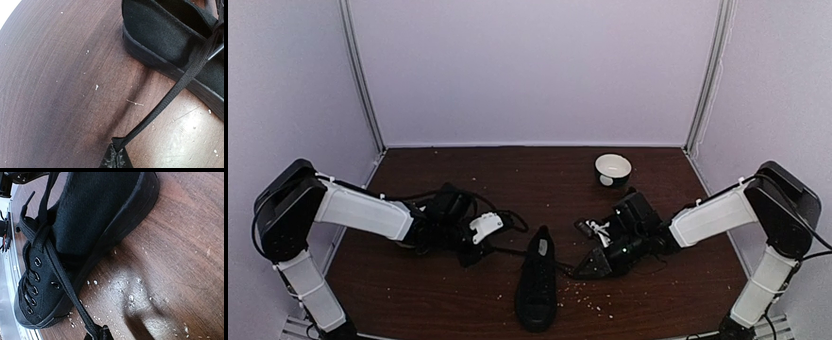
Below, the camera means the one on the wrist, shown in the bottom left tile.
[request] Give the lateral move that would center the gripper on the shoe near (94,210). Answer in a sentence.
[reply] The lateral shift required before the jaws line up with the shoe near (94,210) is 0.3 cm left.
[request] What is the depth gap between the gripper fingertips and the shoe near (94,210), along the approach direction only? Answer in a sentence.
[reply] The forward distance from the fingertips along the gripper's pointing direction to the shoe near (94,210) is 2.4 cm.
